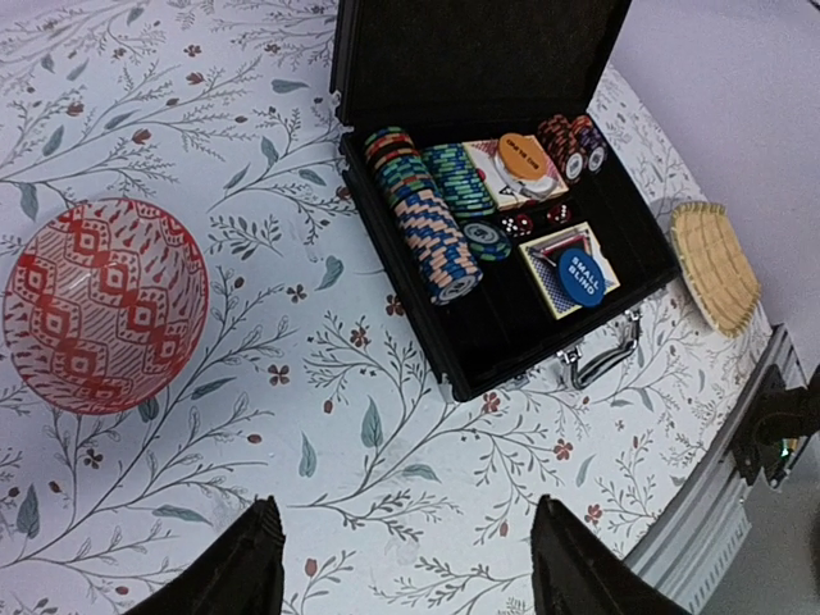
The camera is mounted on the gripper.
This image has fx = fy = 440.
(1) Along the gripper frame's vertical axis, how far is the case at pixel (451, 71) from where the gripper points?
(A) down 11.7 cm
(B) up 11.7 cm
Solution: B
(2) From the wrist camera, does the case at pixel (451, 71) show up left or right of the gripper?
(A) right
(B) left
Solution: A
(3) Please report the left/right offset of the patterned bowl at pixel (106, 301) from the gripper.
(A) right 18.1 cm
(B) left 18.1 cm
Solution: B
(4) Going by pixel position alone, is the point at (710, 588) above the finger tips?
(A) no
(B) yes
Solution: A
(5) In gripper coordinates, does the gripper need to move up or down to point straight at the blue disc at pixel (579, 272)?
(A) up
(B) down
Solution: B
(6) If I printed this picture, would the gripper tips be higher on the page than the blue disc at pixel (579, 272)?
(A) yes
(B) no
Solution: B
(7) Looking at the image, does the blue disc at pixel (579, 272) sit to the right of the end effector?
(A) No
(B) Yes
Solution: B
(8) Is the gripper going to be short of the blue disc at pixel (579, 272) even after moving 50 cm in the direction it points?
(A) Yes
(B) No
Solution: B
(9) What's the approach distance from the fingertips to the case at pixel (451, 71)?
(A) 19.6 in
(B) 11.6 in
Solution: B
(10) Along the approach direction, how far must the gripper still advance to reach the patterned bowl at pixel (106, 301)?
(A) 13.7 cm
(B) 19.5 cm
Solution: A
